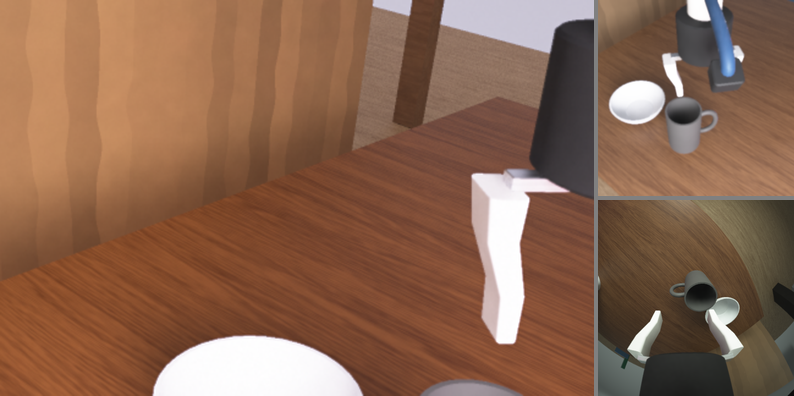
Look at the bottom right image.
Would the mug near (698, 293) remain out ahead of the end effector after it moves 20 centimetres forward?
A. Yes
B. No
B.
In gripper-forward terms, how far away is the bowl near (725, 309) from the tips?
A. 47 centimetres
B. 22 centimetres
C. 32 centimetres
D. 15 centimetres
D.
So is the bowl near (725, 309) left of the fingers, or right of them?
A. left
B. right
B.
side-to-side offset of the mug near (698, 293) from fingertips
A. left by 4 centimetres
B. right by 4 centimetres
B.
